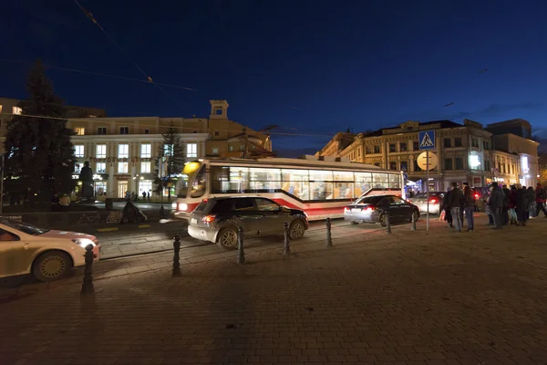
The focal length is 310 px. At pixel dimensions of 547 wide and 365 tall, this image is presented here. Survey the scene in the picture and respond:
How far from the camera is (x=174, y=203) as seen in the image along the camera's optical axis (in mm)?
15664

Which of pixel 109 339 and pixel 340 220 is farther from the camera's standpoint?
pixel 340 220

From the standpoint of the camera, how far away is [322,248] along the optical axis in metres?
9.74

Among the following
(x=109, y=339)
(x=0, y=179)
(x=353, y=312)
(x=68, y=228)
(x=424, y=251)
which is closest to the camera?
(x=109, y=339)

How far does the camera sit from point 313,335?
404 centimetres

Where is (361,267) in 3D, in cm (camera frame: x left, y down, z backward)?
(-205, 199, -729)

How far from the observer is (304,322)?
14.5 ft

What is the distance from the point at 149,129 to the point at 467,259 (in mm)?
50396

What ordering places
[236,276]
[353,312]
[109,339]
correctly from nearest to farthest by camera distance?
1. [109,339]
2. [353,312]
3. [236,276]

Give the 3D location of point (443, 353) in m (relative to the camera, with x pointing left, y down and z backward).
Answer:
(-1.92, 1.93, -3.53)

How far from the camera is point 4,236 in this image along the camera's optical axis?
6.68 m

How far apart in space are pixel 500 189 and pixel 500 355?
10966mm

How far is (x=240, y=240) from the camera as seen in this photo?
798 centimetres

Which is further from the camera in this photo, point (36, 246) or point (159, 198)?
point (159, 198)

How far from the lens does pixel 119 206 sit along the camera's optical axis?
3136cm

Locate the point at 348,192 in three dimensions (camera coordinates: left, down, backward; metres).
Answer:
(-4.59, 0.64, -19.06)

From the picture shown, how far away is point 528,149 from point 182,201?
8248cm

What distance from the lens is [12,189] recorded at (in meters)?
21.2

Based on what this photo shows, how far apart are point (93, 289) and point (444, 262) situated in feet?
25.5

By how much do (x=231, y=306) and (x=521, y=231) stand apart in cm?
1247

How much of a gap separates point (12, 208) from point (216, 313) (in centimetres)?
2205

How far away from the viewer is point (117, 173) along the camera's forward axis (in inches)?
1951

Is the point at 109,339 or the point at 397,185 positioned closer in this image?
the point at 109,339
